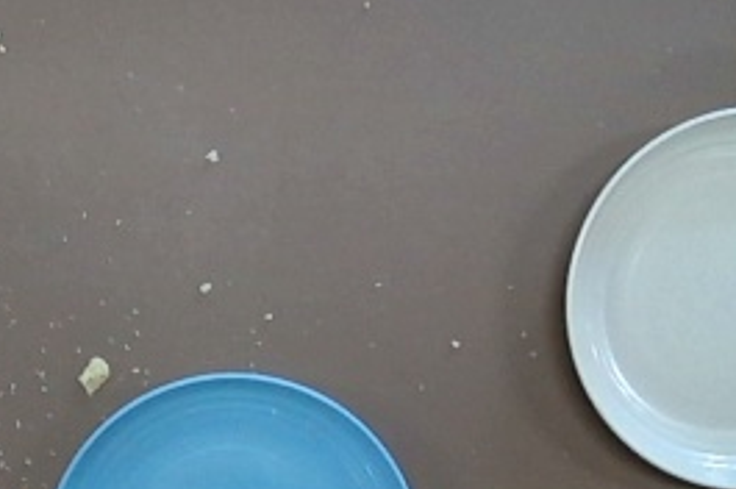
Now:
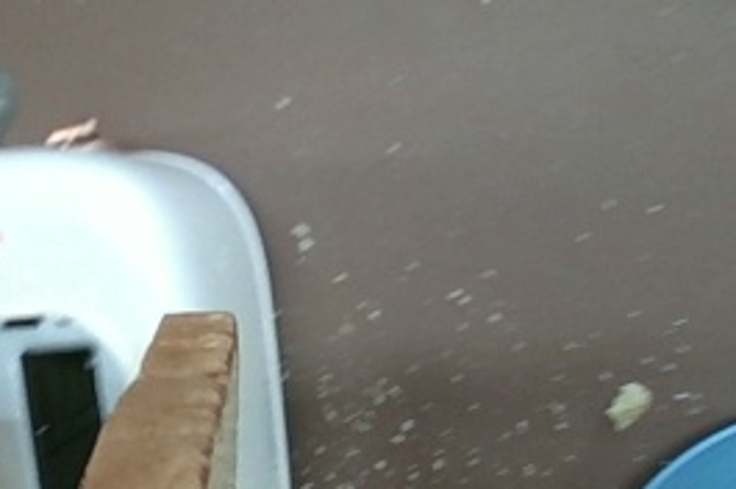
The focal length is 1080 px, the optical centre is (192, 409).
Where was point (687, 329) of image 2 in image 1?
[140, 318]
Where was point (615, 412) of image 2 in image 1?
[84, 379]
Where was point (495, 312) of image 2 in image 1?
out of view
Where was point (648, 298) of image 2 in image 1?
[112, 291]
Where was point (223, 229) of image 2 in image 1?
out of view
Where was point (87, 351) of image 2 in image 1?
out of view
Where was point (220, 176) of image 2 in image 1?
out of view
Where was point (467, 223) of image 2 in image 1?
out of view
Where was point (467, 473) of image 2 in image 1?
out of view
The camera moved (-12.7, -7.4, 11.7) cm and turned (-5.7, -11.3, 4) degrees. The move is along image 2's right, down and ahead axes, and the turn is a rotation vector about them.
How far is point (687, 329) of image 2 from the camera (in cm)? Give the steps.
Match in image 1: (140, 318)
Lens distortion: small
With the camera's turn undone = (140, 318) rotated by (5.7, 11.3, -4) degrees = (345, 203)
Shift in x = 345 - 687 = -342 px
Pixels from centre = 345 - 192 = 153 px
Depth = (focal length × move right - pixels from centre × move ahead) / shift = (1080 × (-12.7) - 153 × 11.7) / (-342) = (-13716 - 1790.1) / (-342) = -15506.1 / (-342) = 45.3 cm
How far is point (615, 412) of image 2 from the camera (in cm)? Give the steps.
Match in image 1: (84, 379)
Lens distortion: small
With the camera's turn undone = (84, 379) rotated by (5.7, 11.3, -4) degrees = (292, 271)
Shift in x = 292 - 615 = -323 px
Pixels from centre = 292 - 192 = 100 px
Depth = (focal length × move right - pixels from centre × move ahead) / shift = (1080 × (-12.7) - 100 × 11.7) / (-323) = (-13716 - 1170) / (-323) = -14886 / (-323) = 46.1 cm
